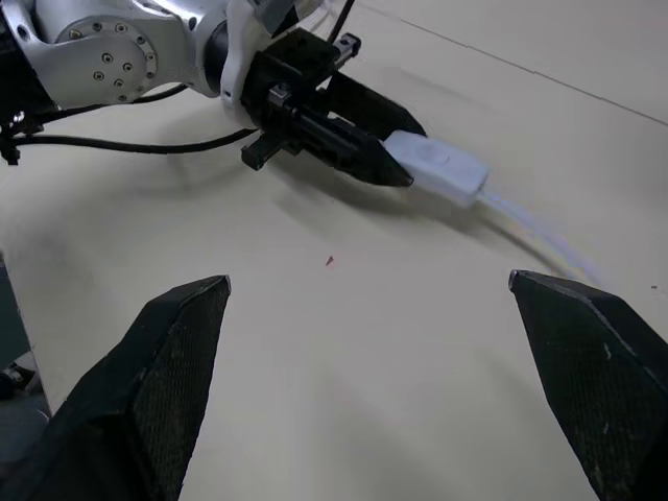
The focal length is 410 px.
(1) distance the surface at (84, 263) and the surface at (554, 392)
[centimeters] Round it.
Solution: 28 cm
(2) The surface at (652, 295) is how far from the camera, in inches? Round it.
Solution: Estimated at 8 in.
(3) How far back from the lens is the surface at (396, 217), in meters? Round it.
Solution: Roughly 0.25 m.
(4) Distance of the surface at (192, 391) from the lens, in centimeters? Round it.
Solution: It's 8 cm away.
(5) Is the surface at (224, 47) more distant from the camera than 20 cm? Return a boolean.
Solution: true
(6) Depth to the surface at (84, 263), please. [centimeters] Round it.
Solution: Somewhere near 27 cm.
